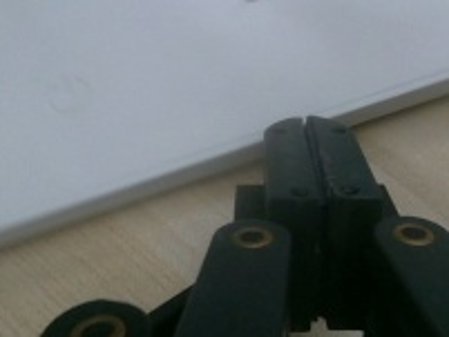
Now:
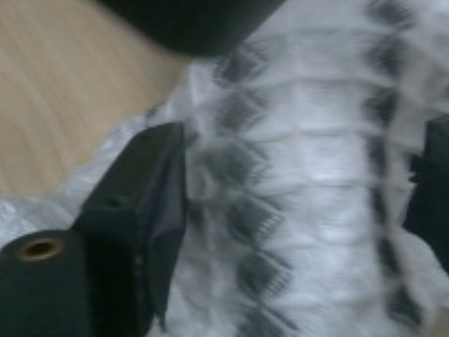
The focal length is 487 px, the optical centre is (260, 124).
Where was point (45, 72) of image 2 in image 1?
out of view
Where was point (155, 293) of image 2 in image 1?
on the gripper
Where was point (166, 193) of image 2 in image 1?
on the gripper
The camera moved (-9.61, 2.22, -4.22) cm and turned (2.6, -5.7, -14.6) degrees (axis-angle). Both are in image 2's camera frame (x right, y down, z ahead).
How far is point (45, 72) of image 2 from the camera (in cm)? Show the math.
Same point in image 1: out of view, so can't triangulate
Estimated depth ≈ 16.3 cm
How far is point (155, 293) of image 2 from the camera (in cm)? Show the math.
Same point in image 1: it moves with the camera, so can't triangulate
Estimated depth ≈ 7.0 cm
